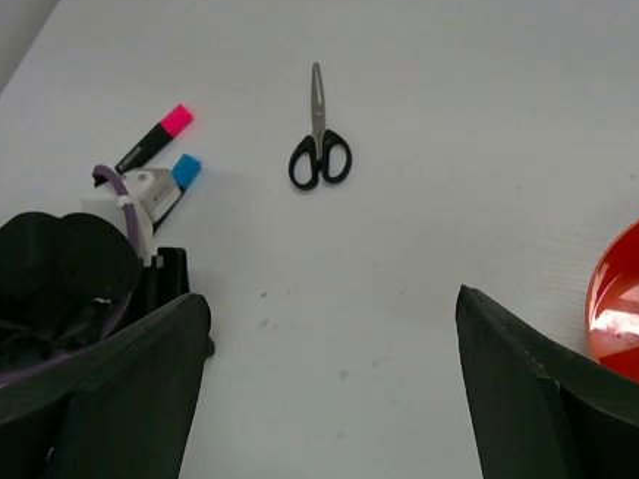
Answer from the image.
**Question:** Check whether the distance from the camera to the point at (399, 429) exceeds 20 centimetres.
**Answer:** yep

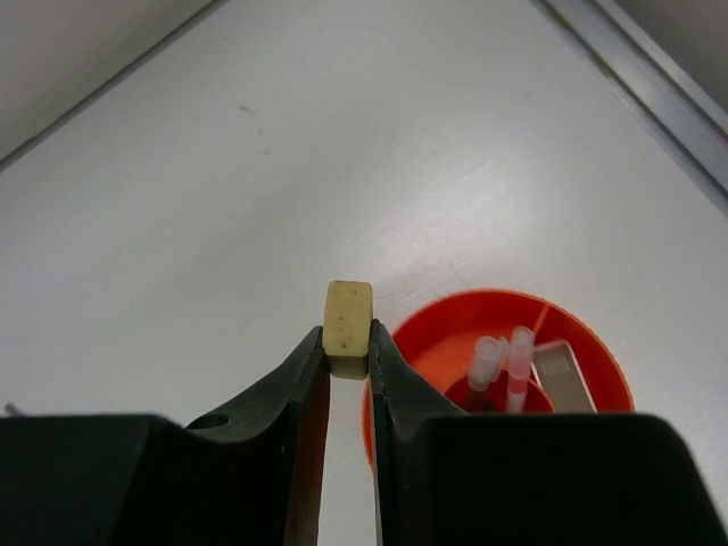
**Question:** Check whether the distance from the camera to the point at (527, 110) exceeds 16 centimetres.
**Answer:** yep

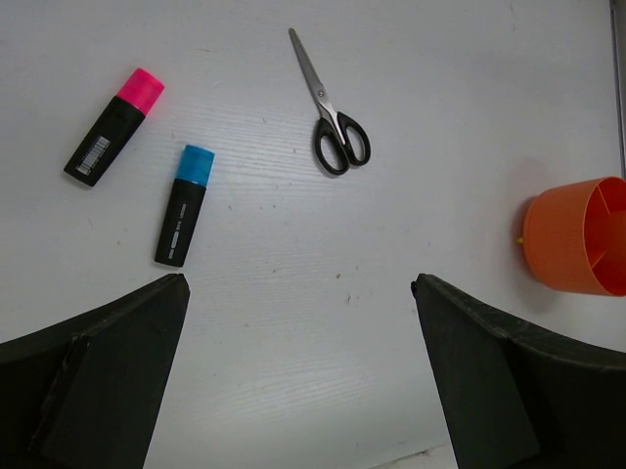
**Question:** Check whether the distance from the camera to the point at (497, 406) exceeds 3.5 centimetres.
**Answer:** yep

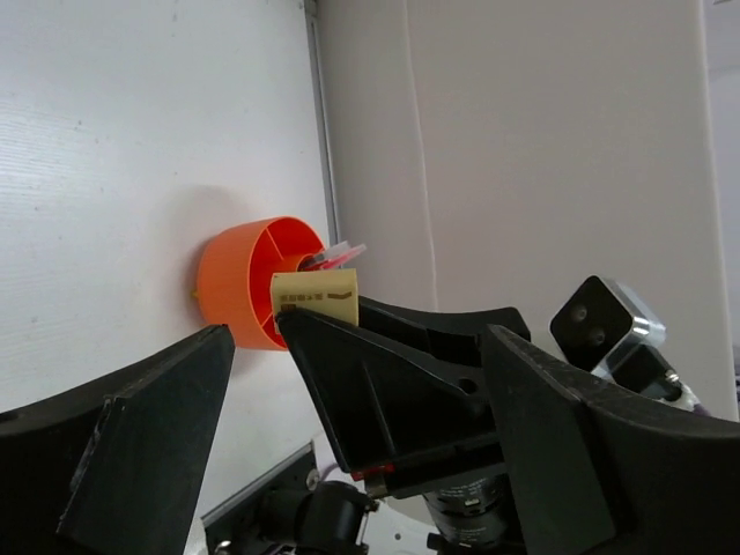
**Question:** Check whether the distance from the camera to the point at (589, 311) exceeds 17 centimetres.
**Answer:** yep

